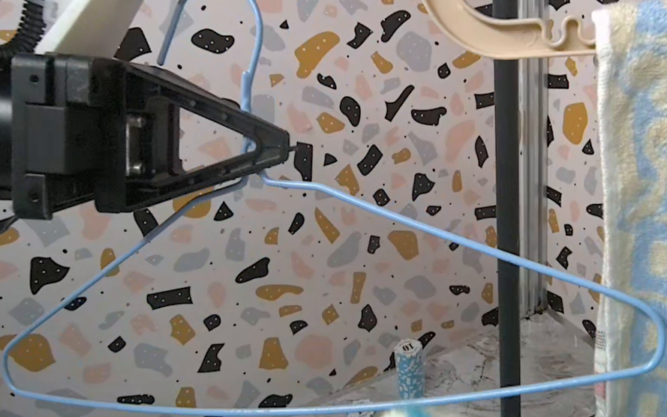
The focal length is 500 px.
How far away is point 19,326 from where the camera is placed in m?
0.70

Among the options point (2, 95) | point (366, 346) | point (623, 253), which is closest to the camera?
point (623, 253)

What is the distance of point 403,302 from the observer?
849 millimetres

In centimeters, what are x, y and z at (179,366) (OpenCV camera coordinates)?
(-20.2, 20.1, 77.3)

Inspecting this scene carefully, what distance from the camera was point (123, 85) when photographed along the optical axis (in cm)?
25.1

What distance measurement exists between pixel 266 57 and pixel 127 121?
46.9cm

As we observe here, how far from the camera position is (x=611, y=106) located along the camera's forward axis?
19.9 cm

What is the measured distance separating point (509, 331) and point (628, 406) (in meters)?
0.25

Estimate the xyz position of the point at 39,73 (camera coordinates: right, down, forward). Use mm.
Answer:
(-117, -53, 233)

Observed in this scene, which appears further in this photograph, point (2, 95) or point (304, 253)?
point (304, 253)

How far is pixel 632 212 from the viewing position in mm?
214

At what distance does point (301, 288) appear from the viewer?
0.79m

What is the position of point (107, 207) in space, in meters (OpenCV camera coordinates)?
(-0.099, -0.002, 0.257)

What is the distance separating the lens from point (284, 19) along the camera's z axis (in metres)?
0.69

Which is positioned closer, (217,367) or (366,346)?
(217,367)

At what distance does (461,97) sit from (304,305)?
0.39 m

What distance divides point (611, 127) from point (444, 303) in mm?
702

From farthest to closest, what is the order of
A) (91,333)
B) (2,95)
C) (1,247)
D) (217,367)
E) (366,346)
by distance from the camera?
(366,346) → (217,367) → (91,333) → (1,247) → (2,95)

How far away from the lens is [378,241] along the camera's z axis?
0.81m

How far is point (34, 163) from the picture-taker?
0.759 feet

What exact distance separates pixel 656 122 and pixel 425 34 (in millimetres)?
588

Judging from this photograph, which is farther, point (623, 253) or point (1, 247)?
point (1, 247)

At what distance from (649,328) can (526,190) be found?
64.8cm
